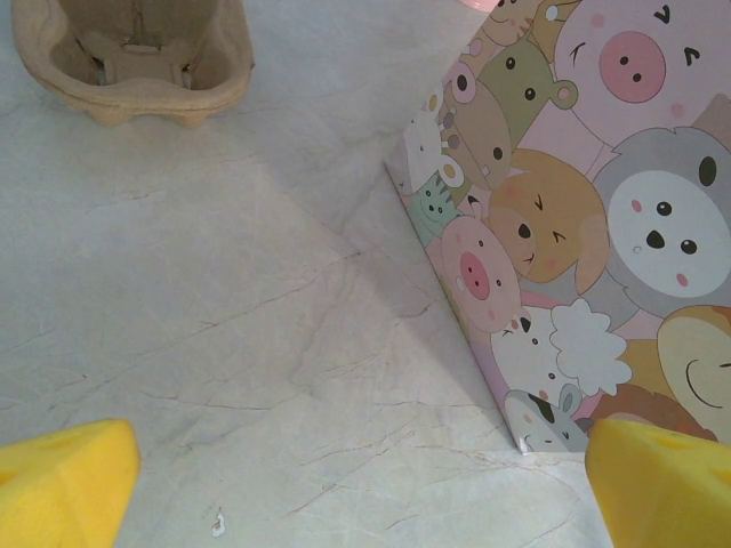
Question: The bag located at [571, 228] closer than pixel [548, 436]? Reply YES or NO.
Answer: YES

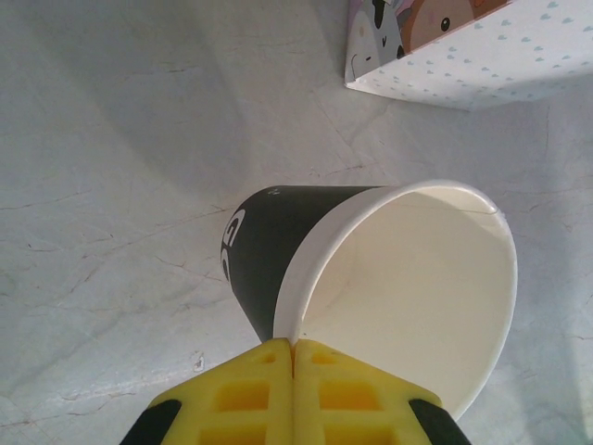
Question: Pixel [18, 88] closer than pixel [574, 420]? Reply YES or NO.
Answer: YES

